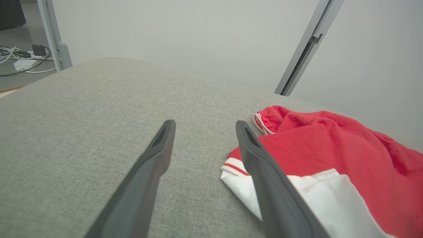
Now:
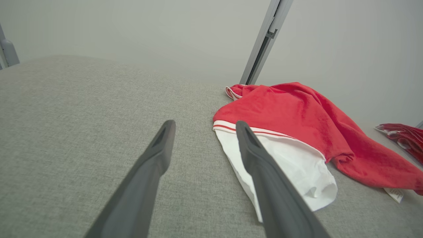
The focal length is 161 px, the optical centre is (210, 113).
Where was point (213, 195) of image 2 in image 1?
hidden
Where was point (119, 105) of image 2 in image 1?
[176, 109]
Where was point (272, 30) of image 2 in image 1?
[316, 35]
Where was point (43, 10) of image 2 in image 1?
[95, 14]
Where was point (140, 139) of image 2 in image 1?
[201, 144]
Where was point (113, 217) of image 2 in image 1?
on the gripper
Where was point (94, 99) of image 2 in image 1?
[153, 102]
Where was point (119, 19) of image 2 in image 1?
[163, 23]
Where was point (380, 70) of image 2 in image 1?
out of view
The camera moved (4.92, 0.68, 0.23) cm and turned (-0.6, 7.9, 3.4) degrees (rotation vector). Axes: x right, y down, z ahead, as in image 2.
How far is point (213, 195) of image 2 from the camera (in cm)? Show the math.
Same point in image 1: hidden, so can't triangulate
Estimated depth: about 16.4 cm
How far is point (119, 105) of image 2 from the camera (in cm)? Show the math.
Same point in image 1: (176, 109)
Lens distortion: small
Without the rotation = (176, 109) rotated by (0.6, -7.9, -3.4) degrees = (152, 110)
Parallax in x = 152 - 119 = 33 px
Pixels from centre = 152 - 210 = -58 px
Depth = (focal length * move right - pixels from centre * move ahead) / parallax = (161 * 4.92 - (-58) * 0.23) / 33 = (792.12 - (-13.34)) / 33 = 805.46 / 33 = 24.4 cm
